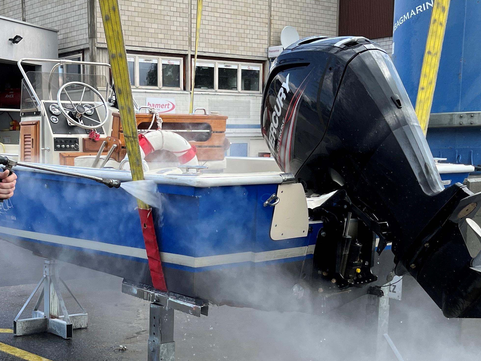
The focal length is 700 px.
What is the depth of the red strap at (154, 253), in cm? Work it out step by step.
Endpoints: (145, 207), (161, 291)
Physical span ≈ 36.7 cm
Apparent span = √((161 - 145)² + (291 - 207)²) = 86 px
Depth = focal length · physical span / apparent span = 700 · 36.7 / 86 = 298.7 cm
